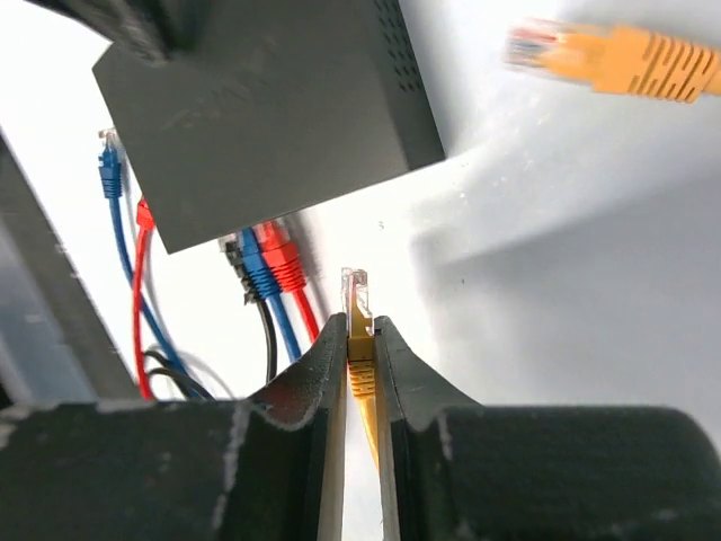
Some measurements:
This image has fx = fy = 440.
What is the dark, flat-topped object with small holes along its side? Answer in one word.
Box
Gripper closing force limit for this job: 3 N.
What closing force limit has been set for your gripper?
My gripper's closing force limit is 3 N.
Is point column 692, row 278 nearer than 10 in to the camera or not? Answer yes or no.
Yes.
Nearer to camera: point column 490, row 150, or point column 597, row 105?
Point column 597, row 105.
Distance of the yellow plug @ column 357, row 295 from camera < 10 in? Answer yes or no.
Yes.
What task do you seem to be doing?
Handling or plugging in a network cable
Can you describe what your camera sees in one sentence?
My dark gripper jaws hold a yellow-orange network cable by its plug over a white surface, near a black box and several other blue, red, black and orange cables.
